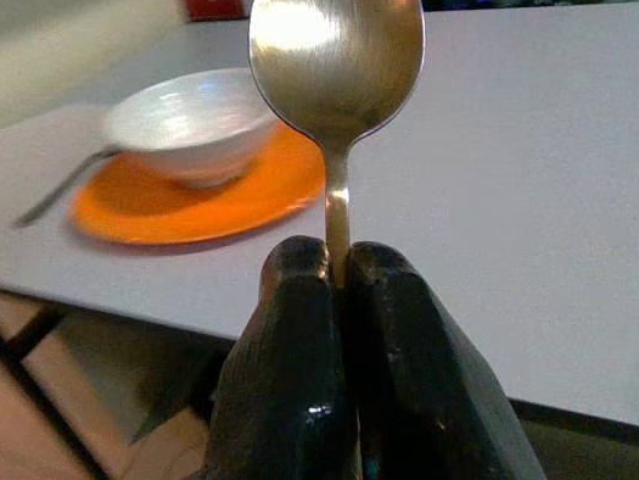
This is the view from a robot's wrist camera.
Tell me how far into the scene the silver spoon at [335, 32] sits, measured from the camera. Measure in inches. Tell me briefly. Roughly 4.5 inches.
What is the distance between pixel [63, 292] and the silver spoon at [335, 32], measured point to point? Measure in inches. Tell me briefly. 11.2 inches
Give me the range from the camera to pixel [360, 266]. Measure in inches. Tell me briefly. I'd say 3.4 inches.
